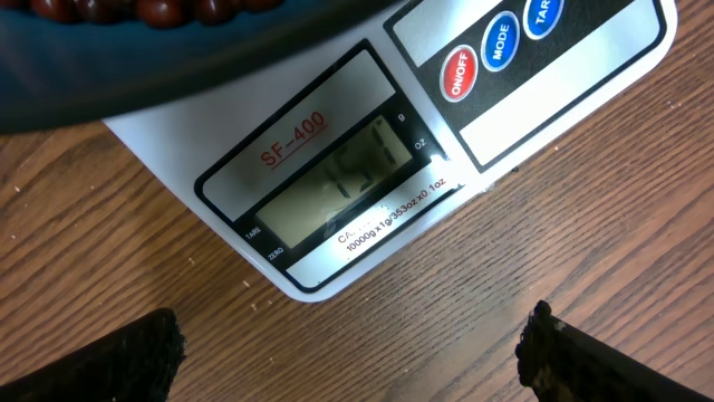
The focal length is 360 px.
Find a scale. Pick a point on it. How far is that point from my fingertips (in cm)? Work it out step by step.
Where the fingertips would meet: at (355, 330), depth: about 9.5 cm
Scale: at (324, 155), depth: about 11.2 cm
Forward = object depth - fingertip depth = 11.2 - 9.5 = 1.7 cm
Right of the fingertips: about -1.0 cm
Down from the fingertips: about -4.8 cm
Total distance = sqrt(forward^2 + right^2 + down^2) = sqrt(1.7^2 + (-1.0)^2 + (-4.8)^2) = 5.2 cm
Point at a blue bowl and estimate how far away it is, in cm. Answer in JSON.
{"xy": [85, 72], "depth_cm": 9.9}
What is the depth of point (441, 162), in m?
0.117
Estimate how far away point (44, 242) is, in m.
0.136
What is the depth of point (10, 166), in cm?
12.7
